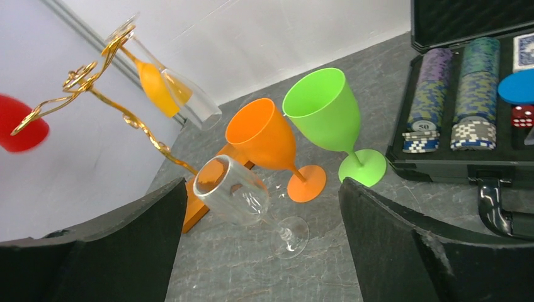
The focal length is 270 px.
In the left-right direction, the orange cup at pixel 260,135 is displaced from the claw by 0.5 cm left.
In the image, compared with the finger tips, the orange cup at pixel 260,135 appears higher.
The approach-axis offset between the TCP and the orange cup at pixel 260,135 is 15.0 cm.
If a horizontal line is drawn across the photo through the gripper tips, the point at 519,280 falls below it.
